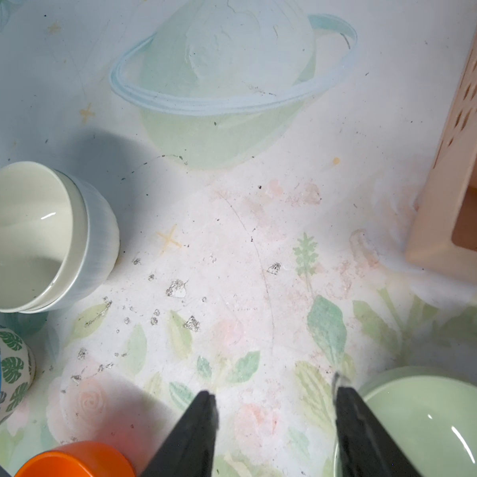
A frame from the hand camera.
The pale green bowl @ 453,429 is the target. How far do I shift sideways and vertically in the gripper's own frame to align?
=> 0.138 meters to the right; 0.116 meters down
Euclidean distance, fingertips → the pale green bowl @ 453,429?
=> 0.190 meters
